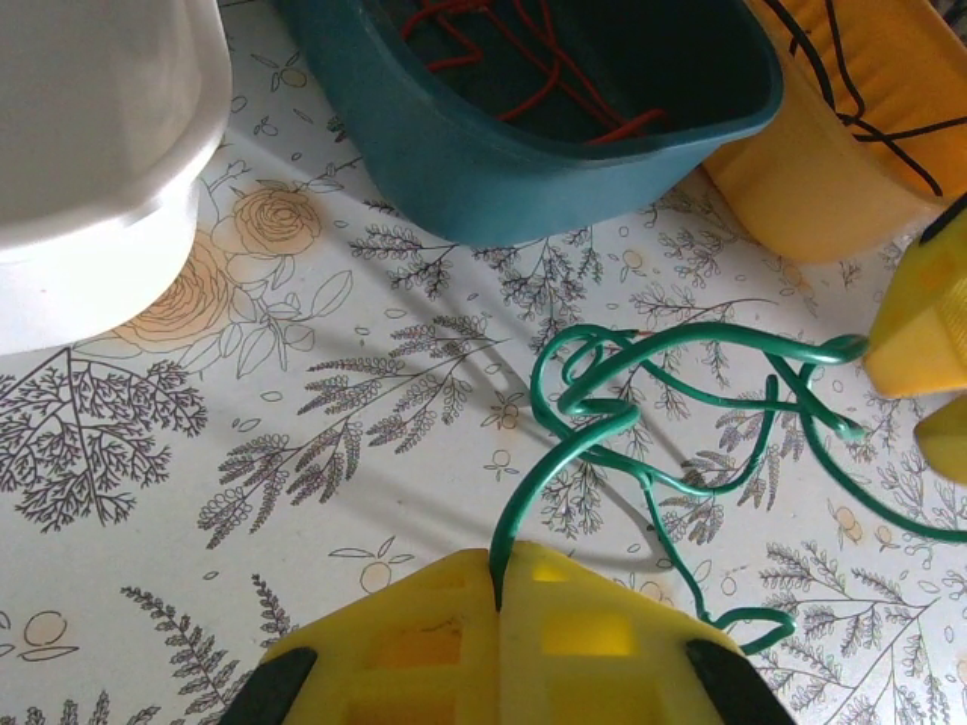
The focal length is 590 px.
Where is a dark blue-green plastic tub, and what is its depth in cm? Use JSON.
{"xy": [499, 166], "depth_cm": 15.9}
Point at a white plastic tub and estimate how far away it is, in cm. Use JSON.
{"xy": [91, 151], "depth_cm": 17.2}
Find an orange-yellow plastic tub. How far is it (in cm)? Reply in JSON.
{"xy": [816, 182], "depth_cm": 23.5}
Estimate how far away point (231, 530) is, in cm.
14.9
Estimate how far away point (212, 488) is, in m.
0.151
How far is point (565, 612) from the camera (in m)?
0.071
